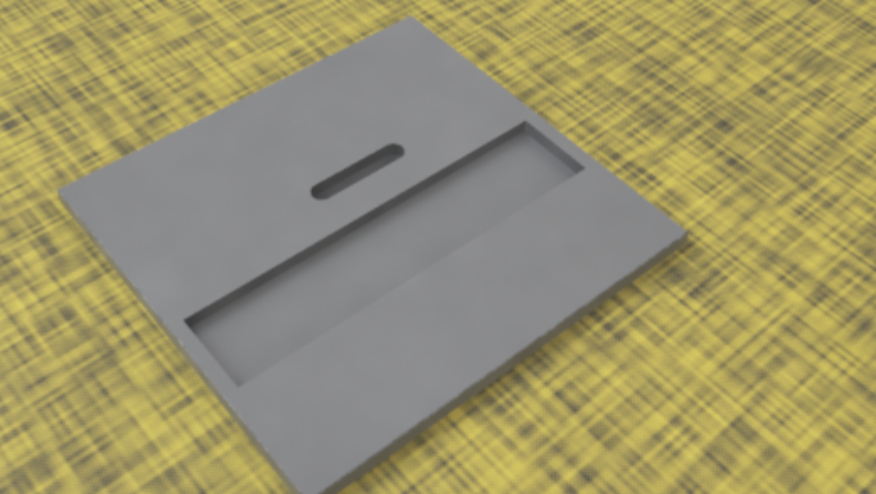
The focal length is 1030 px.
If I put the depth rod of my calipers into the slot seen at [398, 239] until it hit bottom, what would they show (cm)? 0.6
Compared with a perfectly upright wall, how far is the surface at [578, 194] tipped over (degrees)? 90
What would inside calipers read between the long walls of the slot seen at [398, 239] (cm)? 3.6
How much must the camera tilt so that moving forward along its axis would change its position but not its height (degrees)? 50
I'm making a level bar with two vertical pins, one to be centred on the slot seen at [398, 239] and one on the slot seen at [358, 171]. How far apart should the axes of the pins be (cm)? 3.9
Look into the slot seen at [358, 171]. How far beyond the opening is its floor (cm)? 0.6
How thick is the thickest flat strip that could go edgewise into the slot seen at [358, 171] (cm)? 0.9
